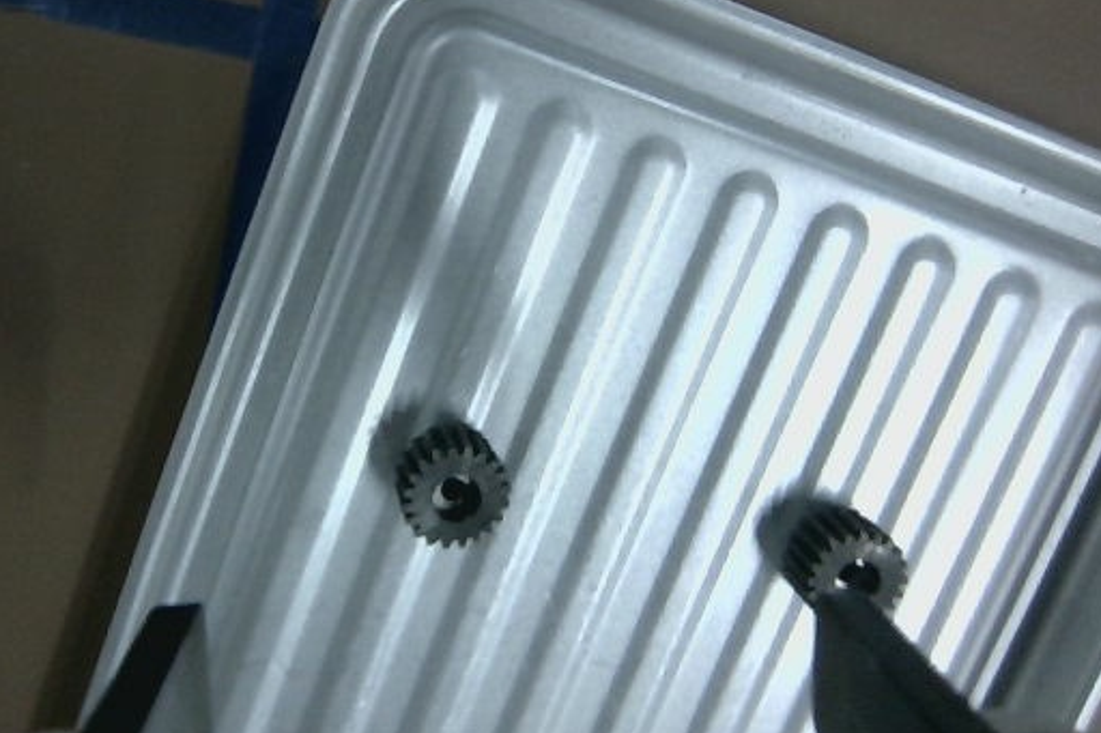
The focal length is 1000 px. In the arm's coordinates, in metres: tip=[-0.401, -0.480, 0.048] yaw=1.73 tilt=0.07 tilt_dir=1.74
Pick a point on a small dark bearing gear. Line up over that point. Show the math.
Small dark bearing gear: at (452, 476)
Where the gripper would land: (479, 539)
Error right in the image ≈ -0.004 m
Error up in the image ≈ 0.012 m
Image right, in the arm's axes = (cos(yaw), sin(yaw)) = (cos(1.73), sin(1.73)) = (-0.159, 0.987)
Image up, in the arm's axes = (-sin(yaw), cos(yaw)) = (-0.987, -0.159)
Move = error right * image right + error up * image up = -0.004 * (-0.159, 0.987) + 0.012 * (-0.987, -0.159) = (-0.011, -0.006) m
New position = tip + move = (-0.401, -0.480) + (-0.011, -0.006) = (-0.412, -0.486) m
Length of the move = sqrt((-0.011)^2 + (-0.006)^2) = 0.013 m
Lined up before moving (within 0.02 m)? 0.013 < 0.02, so yes
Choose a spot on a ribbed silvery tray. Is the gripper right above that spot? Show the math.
Ribbed silvery tray: at (594, 213)
Where the gripper would land: (479, 539)
Error right in the image ≈ 0.025 m
Error up in the image ≈ 0.063 m
Image right, in the arm's axes = (cos(yaw), sin(yaw)) = (cos(1.73), sin(1.73)) = (-0.159, 0.987)
Image up, in the arm's axes = (-sin(yaw), cos(yaw)) = (-0.987, -0.159)
Move = error right * image right + error up * image up = 0.025 * (-0.159, 0.987) + 0.063 * (-0.987, -0.159) = (-0.066, 0.015) m
New position = tip + move = (-0.401, -0.480) + (-0.066, 0.015) = (-0.467, -0.465) m
Length of the move = sqrt((-0.066)^2 + 0.015^2) = 0.068 m
Lined up (within 0.02 m)? 0.068 >= 0.02, so no
